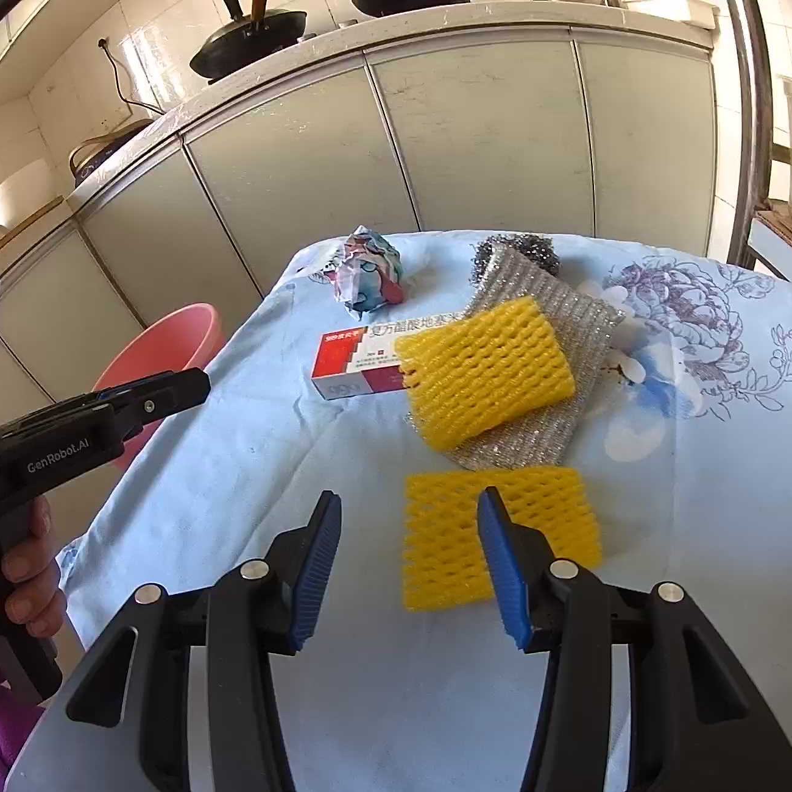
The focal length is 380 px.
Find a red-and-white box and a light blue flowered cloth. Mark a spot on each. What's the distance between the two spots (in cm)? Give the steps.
Red-and-white box: at (357, 361), depth: about 22.3 cm
Light blue flowered cloth: at (716, 449), depth: about 14.6 cm
Offset across the image: about 19.8 cm
Depth offset = 22.3 - 14.6 = 7.7 cm
Distance = sqrt(offset across the image^2 + depth offset^2) = sqrt(19.8^2 + 7.7^2) = 21.2 cm
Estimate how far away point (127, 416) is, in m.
0.122
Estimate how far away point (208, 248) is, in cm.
71.7
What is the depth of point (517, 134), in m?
0.573
